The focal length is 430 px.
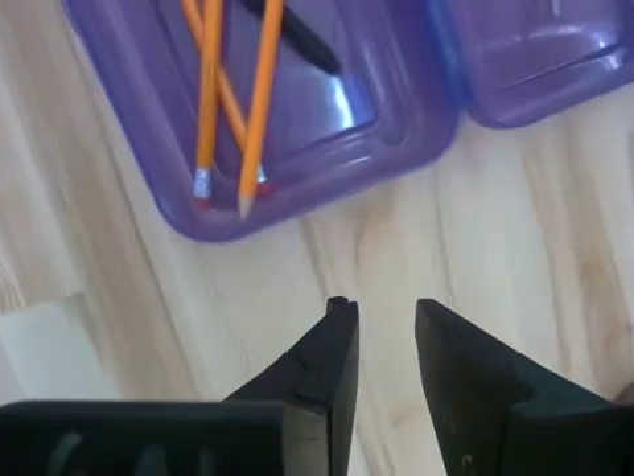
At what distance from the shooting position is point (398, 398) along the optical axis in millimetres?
243

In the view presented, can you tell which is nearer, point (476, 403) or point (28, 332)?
point (476, 403)

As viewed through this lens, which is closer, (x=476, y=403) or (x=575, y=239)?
(x=476, y=403)

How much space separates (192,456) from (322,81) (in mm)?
203

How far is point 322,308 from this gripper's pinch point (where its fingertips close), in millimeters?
126

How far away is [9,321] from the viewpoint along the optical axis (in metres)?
0.218

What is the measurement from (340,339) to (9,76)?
0.211 meters

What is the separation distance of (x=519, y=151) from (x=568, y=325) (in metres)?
0.109

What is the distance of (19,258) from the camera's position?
215 mm

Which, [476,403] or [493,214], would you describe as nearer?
[476,403]

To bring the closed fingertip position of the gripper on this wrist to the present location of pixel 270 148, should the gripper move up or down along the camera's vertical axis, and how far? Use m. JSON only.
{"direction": "up", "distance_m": 0.063}

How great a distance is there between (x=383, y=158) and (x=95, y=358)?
0.178 m

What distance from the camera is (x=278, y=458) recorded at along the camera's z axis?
0.036 m

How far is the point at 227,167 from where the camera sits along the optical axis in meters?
0.215

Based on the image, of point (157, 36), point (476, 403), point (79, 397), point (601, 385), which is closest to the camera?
point (476, 403)

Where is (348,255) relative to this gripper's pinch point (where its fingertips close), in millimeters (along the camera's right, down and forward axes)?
(-2, -10, 121)

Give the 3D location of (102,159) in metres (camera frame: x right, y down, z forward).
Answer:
(-0.102, -0.038, 0.212)

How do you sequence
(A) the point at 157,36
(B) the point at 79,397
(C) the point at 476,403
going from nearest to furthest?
1. (C) the point at 476,403
2. (A) the point at 157,36
3. (B) the point at 79,397

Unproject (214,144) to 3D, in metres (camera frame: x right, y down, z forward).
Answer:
(-0.049, -0.045, 0.213)

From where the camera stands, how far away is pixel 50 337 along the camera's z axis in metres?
0.221

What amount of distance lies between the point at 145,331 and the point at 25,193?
86mm

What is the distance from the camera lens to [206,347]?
229 millimetres

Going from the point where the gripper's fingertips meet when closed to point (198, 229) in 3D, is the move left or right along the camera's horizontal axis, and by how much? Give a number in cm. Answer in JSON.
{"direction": "left", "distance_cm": 6.8}

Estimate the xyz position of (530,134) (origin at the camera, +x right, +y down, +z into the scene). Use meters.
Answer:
(0.118, -0.058, 0.230)

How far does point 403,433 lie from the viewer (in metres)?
0.246

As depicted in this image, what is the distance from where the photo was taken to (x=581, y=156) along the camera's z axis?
0.768ft
